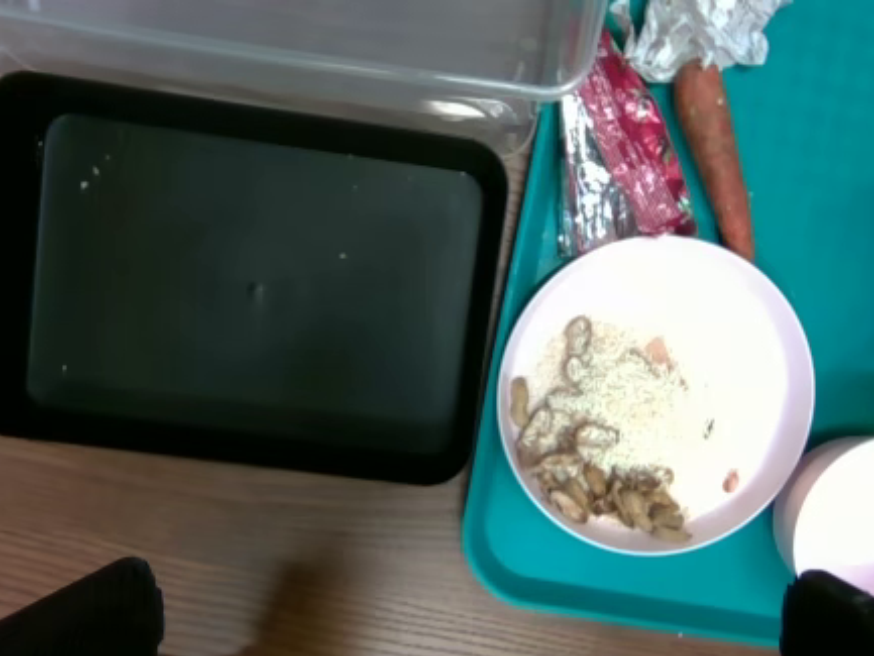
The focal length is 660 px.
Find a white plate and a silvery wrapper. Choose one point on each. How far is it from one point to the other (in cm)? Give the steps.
White plate: pixel (671, 285), depth ≈ 38.2 cm
Silvery wrapper: pixel (707, 31), depth ≈ 34.9 cm
Offset in the image plane ≈ 13.3 cm
Depth offset = 38.2 − 34.9 = 3.3 cm
Straight-line distance = √(offset in the image plane² + depth offset²) = √(13.3² + 3.3²) = 13.7 cm
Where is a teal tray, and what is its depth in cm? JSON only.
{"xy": [864, 112], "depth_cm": 38.9}
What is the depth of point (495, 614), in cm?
40.7
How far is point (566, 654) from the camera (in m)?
0.41
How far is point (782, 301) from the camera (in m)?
0.37
